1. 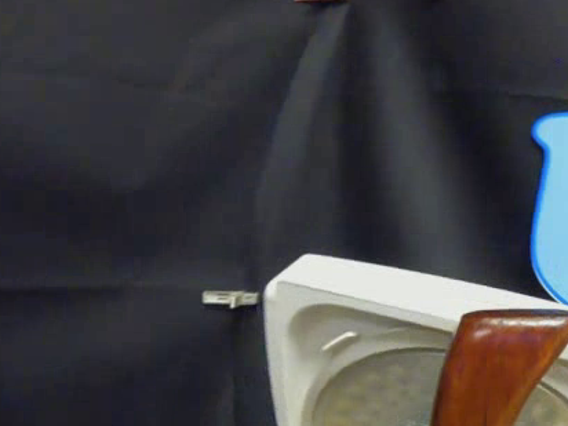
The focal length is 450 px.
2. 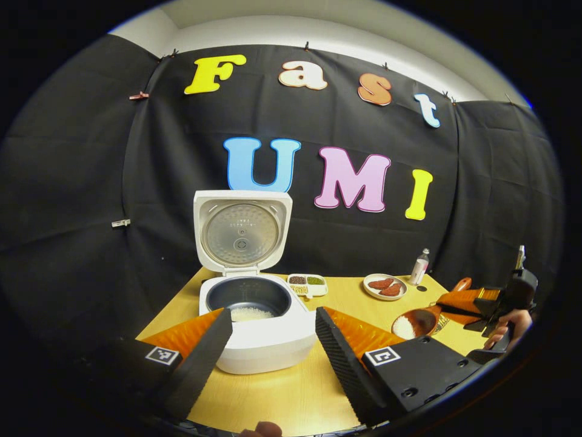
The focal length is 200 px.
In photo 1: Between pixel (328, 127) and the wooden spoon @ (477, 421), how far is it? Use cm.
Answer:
about 67.8cm
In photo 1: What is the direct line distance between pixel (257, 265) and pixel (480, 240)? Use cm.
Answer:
about 38.3cm
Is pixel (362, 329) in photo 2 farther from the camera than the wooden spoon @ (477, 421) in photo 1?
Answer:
yes
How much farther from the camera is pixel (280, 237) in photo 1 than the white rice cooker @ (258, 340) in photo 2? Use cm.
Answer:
49.8cm
